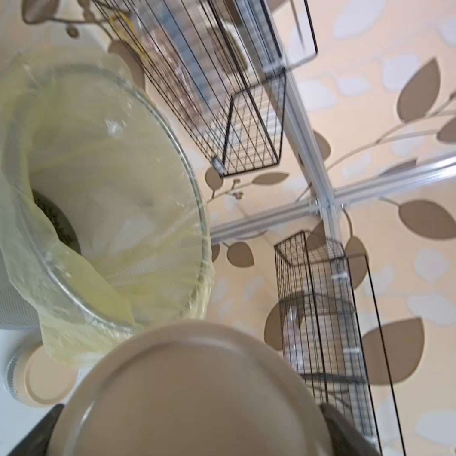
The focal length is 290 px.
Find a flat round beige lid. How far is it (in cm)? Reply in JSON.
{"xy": [193, 402], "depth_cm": 7.9}
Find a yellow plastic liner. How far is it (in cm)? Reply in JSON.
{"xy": [16, 232], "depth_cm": 20.2}
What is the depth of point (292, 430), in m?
0.077
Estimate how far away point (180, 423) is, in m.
0.077
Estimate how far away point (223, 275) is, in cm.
82.5
